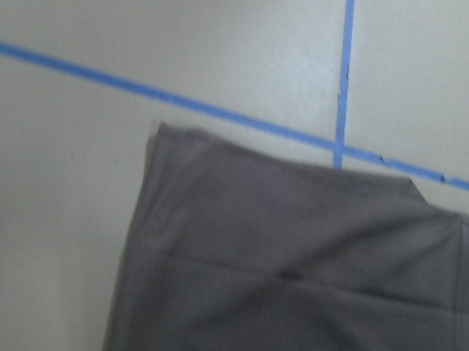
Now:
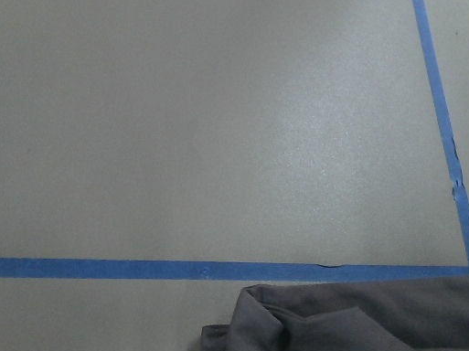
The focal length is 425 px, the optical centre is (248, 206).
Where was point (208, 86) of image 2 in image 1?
[203, 32]
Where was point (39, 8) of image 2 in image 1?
out of view
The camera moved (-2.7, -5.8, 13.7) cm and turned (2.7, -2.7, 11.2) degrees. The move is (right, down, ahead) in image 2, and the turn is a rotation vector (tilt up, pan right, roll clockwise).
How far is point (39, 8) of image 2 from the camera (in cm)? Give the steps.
In image 1: out of view, so can't triangulate
Depth by eye ≈ 27.0 cm
